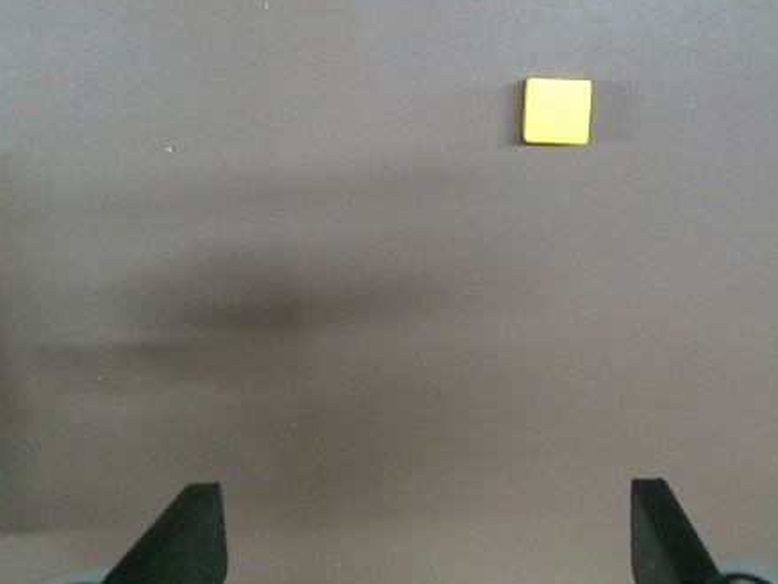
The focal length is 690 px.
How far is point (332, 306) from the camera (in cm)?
63.6
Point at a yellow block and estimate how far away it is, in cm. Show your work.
Pixel: (559, 104)
Edge pixels: (525, 111), (589, 111)
Apparent span = 589 - 525 = 64 px
True span ≈ 5.1 cm
Distance from the camera = focal length * true span / apparent span = 690 * 5.1 / 64 = 55.0 cm
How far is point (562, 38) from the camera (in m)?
0.57
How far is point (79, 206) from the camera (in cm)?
62.2
